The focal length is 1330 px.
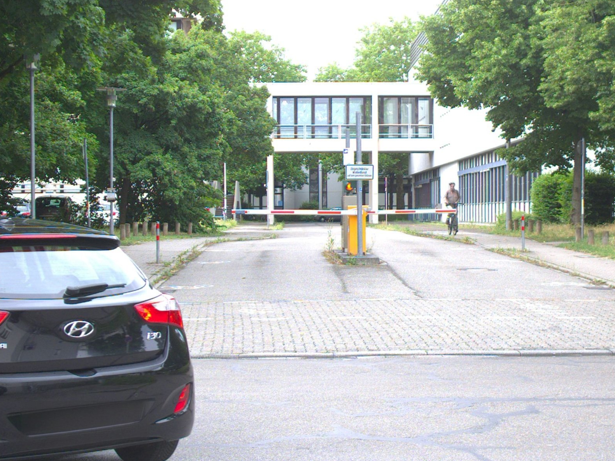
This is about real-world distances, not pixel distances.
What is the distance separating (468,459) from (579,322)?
9388 millimetres

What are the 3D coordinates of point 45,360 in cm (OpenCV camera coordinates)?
(-126, 62, 639)

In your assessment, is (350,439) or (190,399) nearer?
(190,399)

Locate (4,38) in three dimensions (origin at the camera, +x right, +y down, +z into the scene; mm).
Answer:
(-6921, -4353, 30307)

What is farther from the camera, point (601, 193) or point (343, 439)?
point (601, 193)

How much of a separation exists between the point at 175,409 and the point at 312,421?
2552mm

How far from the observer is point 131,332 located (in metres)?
6.76

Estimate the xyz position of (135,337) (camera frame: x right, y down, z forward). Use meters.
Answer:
(-0.85, 0.52, 6.58)

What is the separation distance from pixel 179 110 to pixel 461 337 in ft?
106

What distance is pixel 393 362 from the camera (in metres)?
13.8

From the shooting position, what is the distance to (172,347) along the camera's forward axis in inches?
275

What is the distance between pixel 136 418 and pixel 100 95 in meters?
39.9

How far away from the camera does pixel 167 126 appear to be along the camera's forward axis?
164 feet

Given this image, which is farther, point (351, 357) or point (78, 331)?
point (351, 357)

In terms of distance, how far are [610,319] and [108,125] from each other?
32.6 metres

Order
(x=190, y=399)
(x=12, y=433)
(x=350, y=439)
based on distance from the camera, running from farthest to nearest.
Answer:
(x=350, y=439) > (x=190, y=399) > (x=12, y=433)

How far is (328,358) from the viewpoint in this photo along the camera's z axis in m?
14.1

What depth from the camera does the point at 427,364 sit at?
13554 mm

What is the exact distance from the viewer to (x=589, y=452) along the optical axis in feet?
27.7

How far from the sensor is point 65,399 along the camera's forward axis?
646 centimetres

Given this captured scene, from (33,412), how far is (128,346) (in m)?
0.63

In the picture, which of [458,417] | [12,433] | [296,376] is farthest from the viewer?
[296,376]

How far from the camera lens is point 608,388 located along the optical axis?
11416 millimetres
